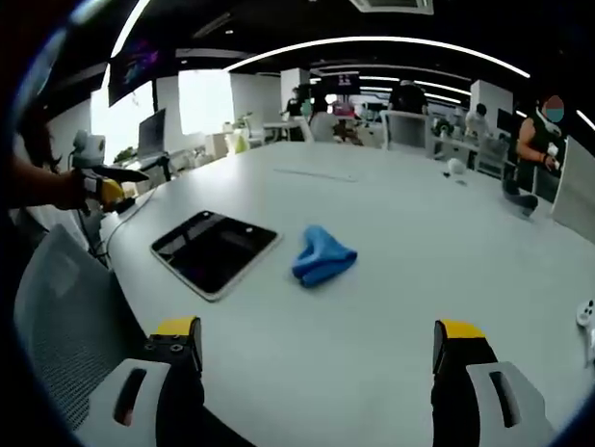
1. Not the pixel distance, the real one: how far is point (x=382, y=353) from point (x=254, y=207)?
About 14.6 in.
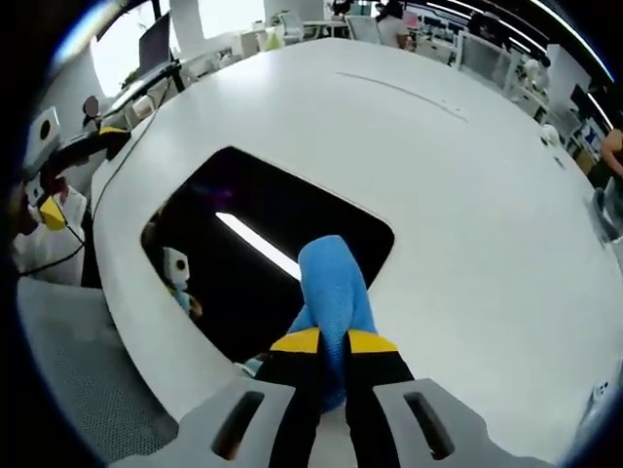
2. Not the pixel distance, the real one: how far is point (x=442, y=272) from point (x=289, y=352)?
About 5.2 in.
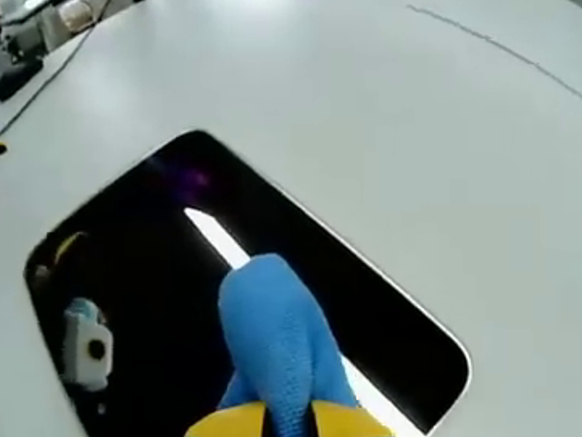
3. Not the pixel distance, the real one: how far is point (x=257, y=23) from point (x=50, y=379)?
About 15.0 in.
